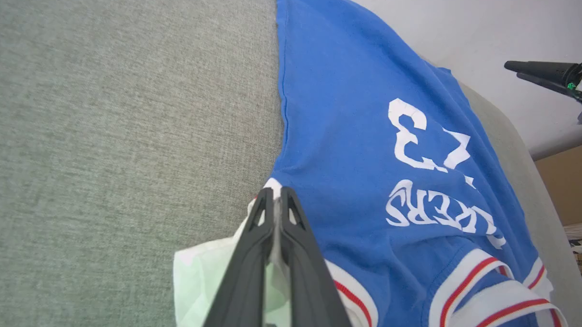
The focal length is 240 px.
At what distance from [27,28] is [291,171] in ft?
0.554

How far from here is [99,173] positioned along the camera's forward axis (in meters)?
0.112

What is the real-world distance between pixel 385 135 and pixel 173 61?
17.6cm

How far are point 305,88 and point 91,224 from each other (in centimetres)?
15.9

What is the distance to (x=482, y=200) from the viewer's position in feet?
0.794

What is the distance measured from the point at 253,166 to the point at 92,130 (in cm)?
8.6

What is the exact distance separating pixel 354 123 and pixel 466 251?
0.451ft

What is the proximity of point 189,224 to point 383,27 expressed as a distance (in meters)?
0.283

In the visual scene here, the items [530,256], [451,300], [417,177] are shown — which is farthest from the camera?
[530,256]

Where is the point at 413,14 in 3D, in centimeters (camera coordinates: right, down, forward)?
(25.0, -30.5, 47.7)

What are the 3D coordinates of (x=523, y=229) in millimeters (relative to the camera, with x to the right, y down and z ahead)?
(265, 75, 266)

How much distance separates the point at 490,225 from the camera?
0.754ft

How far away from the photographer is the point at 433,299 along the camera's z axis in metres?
0.167

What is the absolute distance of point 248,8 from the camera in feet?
0.681

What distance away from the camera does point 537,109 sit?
68.8cm

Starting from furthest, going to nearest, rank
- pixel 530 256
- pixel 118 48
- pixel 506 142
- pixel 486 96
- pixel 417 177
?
pixel 486 96
pixel 506 142
pixel 530 256
pixel 417 177
pixel 118 48

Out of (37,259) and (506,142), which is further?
(506,142)

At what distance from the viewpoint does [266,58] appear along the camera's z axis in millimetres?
189

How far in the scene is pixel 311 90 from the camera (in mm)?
190

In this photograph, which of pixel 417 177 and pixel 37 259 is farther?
pixel 417 177

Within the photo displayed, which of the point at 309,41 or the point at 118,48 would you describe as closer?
the point at 118,48

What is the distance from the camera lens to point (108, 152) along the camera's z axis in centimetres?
11.6

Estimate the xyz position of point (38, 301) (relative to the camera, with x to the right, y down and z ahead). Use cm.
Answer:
(-10.6, 5.8, 9.1)
